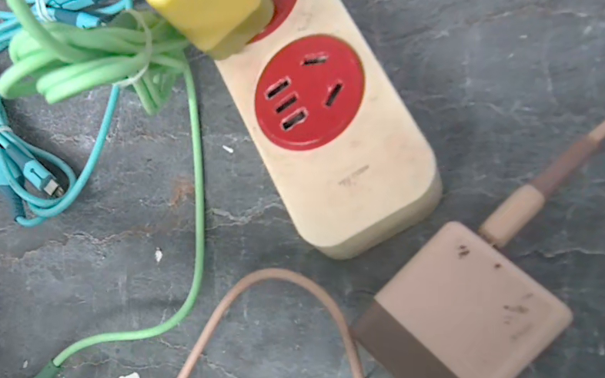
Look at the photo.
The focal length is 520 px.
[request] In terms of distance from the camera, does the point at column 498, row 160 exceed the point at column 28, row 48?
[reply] Yes
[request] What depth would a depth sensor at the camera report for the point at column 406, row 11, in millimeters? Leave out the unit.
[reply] 218
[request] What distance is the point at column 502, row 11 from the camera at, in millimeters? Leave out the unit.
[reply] 209
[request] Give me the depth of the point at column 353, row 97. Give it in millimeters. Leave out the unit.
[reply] 182
